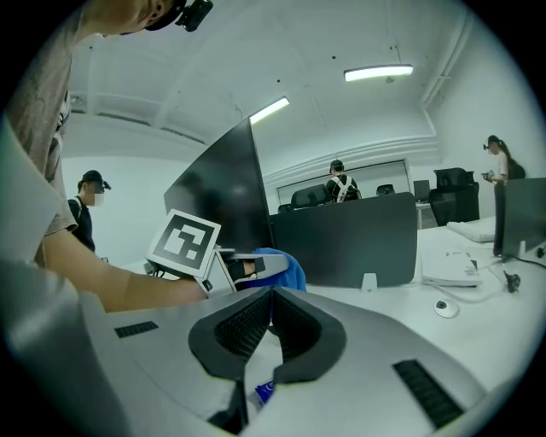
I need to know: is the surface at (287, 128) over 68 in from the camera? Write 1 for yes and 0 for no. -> 1
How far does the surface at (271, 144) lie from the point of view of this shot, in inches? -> Around 134.2 in
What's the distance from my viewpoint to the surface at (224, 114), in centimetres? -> Around 228.0 cm
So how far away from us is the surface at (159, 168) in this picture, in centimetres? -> Around 185.5 cm
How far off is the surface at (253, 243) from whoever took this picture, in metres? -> Around 0.263 m
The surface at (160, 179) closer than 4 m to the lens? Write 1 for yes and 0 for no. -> 1
